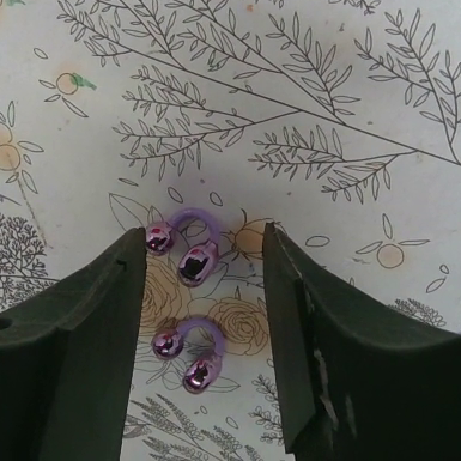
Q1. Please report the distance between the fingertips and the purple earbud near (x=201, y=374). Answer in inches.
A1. 2.6

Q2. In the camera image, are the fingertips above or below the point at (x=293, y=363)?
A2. above

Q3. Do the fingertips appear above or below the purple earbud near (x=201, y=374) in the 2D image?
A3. above

